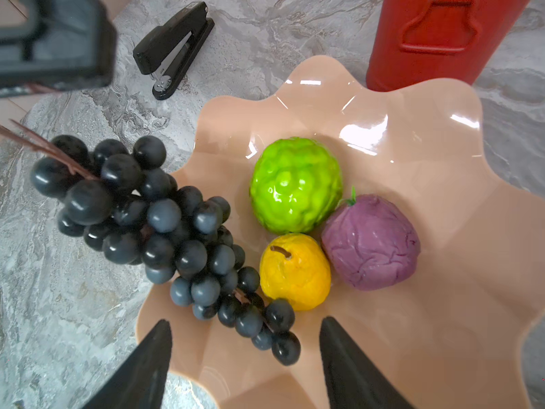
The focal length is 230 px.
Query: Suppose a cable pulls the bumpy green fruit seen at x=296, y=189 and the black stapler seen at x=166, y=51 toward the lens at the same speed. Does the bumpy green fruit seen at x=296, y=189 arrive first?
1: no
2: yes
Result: 2
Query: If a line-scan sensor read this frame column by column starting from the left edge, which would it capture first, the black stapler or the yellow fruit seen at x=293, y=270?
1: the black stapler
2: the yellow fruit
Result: 1
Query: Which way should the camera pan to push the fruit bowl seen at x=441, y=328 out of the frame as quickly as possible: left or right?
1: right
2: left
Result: 2
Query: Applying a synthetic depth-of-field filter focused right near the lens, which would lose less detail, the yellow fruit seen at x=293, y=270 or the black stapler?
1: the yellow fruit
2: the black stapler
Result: 1
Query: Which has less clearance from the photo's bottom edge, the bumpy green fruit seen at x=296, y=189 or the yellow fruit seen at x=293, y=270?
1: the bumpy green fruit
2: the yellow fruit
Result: 2
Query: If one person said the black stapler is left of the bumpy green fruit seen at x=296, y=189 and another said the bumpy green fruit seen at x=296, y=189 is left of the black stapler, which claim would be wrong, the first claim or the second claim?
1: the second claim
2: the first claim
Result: 1
